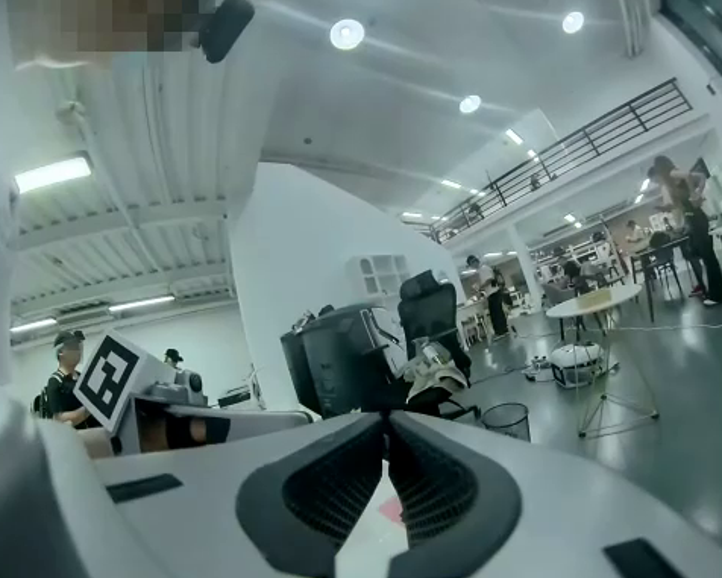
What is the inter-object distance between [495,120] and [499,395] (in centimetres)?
697.8

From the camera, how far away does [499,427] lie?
90.8 cm

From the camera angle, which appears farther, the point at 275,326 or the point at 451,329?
the point at 275,326

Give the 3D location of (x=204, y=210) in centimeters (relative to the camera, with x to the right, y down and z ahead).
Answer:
(-183.2, -91.5, 235.4)

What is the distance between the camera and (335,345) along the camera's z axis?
170.0 centimetres

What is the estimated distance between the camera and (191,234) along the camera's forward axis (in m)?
2.90

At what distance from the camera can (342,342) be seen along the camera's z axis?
1.70 metres

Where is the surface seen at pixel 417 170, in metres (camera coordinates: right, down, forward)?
(1.805, -3.927, 6.908)

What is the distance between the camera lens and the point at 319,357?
5.901ft

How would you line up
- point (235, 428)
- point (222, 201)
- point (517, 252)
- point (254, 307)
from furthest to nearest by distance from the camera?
point (517, 252) → point (222, 201) → point (254, 307) → point (235, 428)

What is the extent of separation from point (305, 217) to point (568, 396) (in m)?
3.80

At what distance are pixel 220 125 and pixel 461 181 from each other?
773.5 centimetres

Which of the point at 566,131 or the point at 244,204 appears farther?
the point at 566,131

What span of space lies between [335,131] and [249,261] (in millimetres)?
5049

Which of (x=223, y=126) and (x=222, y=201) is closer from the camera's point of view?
(x=223, y=126)

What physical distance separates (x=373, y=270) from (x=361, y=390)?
2293mm

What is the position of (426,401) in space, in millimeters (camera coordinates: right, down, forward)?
(366, 640, 1174)

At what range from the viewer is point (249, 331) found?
1.96 metres

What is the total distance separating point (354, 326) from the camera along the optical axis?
1784 mm

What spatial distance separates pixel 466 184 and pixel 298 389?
8317 mm

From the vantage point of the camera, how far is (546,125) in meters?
4.50

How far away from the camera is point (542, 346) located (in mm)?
2431

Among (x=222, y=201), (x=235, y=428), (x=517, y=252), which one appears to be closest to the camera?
(x=235, y=428)
